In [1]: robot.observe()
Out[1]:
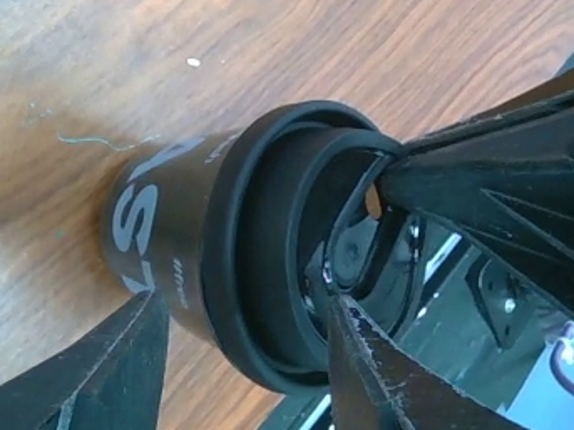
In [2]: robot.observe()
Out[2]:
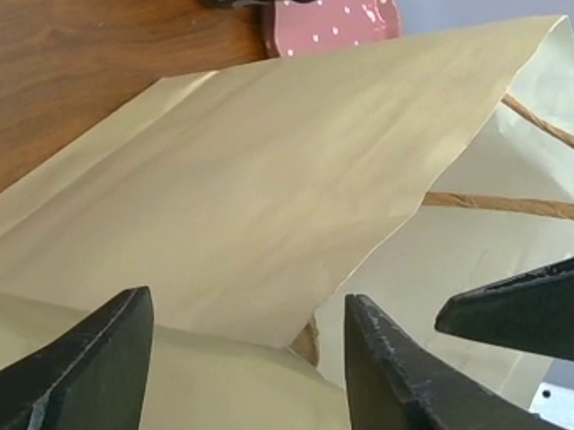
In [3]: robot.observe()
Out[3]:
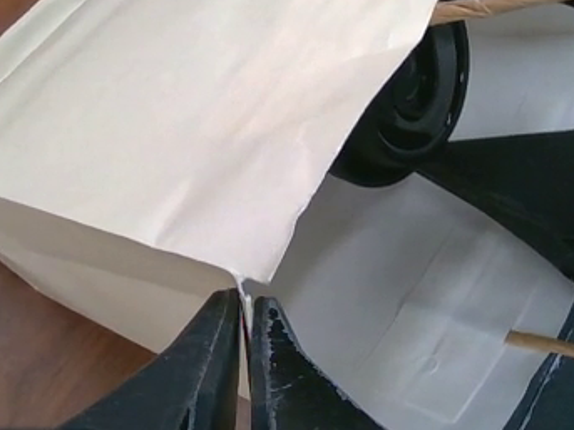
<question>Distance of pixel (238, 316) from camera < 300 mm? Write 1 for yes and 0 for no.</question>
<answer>1</answer>
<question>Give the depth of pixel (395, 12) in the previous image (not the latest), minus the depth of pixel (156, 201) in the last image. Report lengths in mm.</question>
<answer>480 mm.</answer>
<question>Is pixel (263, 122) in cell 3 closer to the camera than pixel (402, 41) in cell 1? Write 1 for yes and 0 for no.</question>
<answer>1</answer>
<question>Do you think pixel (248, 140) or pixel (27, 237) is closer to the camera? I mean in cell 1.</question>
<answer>Pixel (248, 140).</answer>
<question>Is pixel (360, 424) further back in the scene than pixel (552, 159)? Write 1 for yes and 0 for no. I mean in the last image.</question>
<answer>0</answer>
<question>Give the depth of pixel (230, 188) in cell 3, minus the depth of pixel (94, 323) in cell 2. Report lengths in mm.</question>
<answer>43 mm.</answer>
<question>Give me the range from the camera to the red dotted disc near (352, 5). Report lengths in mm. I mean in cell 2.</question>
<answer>About 619 mm.</answer>
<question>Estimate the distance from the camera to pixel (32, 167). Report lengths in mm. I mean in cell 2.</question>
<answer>About 386 mm.</answer>
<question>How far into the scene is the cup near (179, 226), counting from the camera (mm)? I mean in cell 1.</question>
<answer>About 187 mm.</answer>
